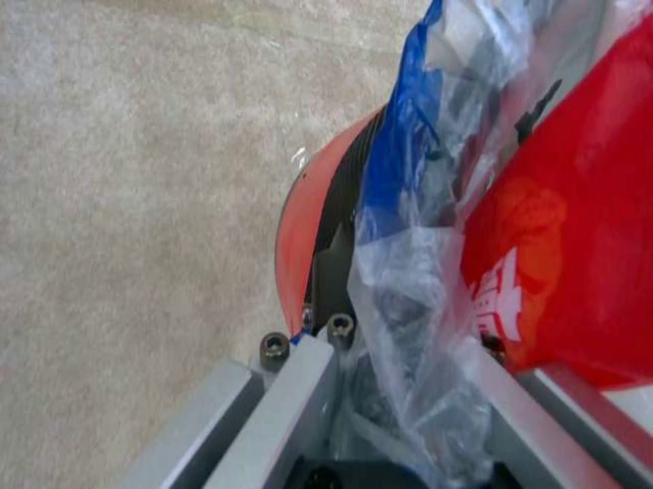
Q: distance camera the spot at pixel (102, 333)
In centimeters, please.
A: 42.9
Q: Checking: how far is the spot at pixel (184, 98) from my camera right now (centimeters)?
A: 56.9
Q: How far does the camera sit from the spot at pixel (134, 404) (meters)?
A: 0.424
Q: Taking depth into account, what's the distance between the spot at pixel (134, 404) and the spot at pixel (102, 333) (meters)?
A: 0.081
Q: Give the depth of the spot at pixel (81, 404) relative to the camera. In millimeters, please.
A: 401
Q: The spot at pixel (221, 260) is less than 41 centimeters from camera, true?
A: nope
